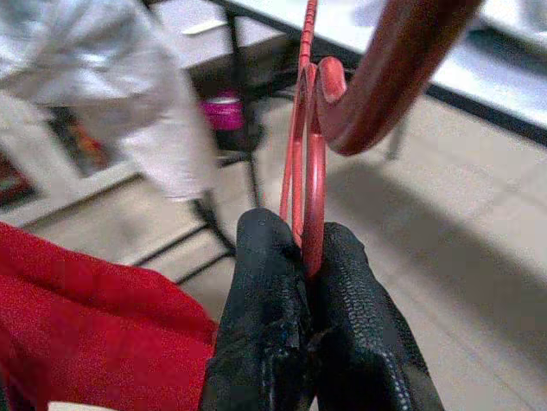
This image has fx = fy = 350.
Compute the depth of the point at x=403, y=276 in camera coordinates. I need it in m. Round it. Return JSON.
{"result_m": 0.96}

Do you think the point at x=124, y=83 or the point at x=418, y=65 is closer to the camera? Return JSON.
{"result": "point at x=418, y=65"}

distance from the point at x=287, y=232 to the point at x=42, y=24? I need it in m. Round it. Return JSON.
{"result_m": 0.52}

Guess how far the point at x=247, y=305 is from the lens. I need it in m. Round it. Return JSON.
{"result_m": 0.06}

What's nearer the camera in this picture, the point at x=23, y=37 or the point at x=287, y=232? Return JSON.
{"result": "point at x=287, y=232"}

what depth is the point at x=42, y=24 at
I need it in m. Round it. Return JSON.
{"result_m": 0.44}

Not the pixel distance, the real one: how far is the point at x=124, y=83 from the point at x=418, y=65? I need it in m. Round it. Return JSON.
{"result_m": 0.58}

